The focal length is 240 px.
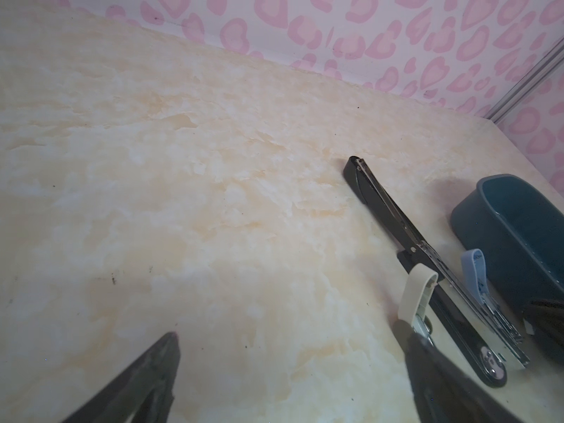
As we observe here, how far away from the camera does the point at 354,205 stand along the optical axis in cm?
32.2

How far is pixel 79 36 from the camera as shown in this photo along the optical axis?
13.89 inches

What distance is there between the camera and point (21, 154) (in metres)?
0.232

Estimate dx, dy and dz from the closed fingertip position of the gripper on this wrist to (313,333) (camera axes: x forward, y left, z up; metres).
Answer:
(0.122, -0.026, -0.054)

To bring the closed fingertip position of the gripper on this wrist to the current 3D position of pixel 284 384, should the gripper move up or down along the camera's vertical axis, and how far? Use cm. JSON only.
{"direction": "down", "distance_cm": 7.9}

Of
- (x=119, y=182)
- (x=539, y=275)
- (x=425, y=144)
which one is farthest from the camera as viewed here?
(x=425, y=144)

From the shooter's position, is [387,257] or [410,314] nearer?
[410,314]

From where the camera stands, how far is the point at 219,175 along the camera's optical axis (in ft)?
0.936

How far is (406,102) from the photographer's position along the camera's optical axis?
0.575 meters

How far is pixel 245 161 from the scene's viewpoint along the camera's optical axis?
31.0 centimetres

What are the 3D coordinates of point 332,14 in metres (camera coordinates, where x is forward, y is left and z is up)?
(0.467, -0.102, 0.367)

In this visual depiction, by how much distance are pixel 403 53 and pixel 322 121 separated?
0.316 m

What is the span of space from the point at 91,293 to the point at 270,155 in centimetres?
23.4

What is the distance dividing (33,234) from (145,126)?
0.154 meters

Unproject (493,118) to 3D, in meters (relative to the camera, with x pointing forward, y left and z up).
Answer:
(0.707, -0.656, 0.267)

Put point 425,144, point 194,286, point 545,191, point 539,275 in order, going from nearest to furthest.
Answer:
point 194,286
point 539,275
point 425,144
point 545,191

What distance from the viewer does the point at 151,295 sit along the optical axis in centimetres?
19.8

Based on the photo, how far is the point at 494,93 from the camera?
0.663m

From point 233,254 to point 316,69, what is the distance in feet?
1.557

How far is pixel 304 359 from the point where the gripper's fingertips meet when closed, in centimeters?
12.9

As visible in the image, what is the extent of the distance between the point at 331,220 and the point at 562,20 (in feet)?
2.538

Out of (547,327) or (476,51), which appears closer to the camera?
(547,327)

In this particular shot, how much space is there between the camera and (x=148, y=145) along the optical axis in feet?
0.919

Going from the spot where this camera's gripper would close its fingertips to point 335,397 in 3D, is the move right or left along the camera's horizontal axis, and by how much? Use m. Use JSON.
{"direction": "right", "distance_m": 0.042}

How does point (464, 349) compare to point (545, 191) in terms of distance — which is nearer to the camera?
point (464, 349)

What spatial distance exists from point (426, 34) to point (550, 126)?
1.426 ft

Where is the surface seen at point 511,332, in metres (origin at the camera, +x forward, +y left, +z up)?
(0.258, -0.259, -0.128)
